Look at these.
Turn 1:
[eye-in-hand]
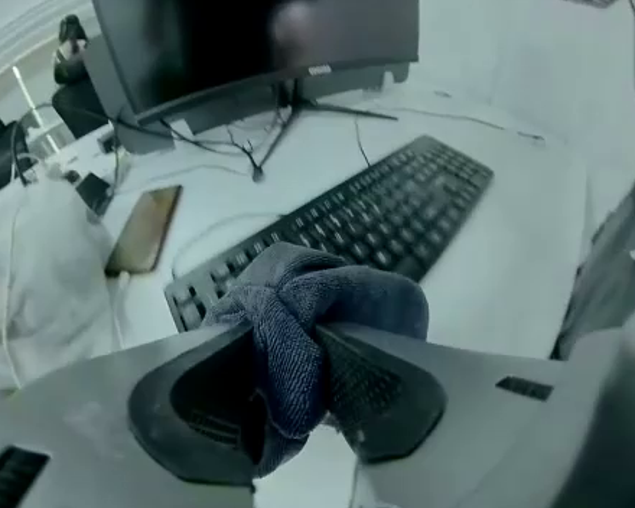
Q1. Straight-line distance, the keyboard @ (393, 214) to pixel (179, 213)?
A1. 10.5 inches

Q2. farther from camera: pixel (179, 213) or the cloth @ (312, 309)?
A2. pixel (179, 213)

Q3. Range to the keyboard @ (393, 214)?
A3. 9.0 inches

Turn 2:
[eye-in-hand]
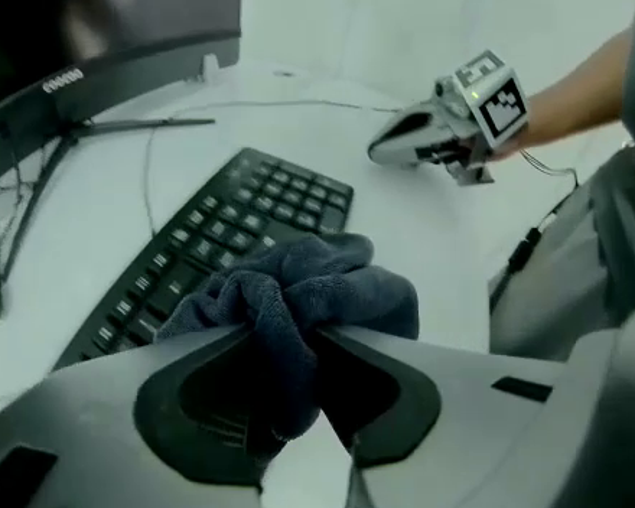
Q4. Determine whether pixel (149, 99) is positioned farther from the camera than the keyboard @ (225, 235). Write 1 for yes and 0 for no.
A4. 1

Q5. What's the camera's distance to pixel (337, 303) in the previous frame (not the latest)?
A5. 4.1 inches

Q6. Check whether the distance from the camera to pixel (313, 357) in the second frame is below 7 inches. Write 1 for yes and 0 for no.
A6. 1

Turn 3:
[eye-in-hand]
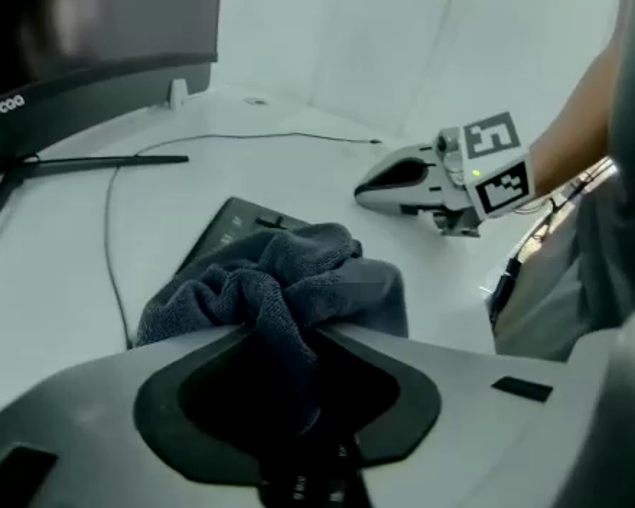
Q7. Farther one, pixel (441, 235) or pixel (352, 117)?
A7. pixel (352, 117)

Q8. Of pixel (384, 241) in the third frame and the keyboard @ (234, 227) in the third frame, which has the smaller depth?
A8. the keyboard @ (234, 227) in the third frame

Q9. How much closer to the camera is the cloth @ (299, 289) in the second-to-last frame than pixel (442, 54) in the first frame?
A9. 18.0 inches

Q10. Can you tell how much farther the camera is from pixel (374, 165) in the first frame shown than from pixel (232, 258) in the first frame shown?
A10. 3.5 inches

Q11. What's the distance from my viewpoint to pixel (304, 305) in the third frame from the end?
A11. 3.9 inches

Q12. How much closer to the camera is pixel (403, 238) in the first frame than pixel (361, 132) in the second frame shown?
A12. 5.2 inches

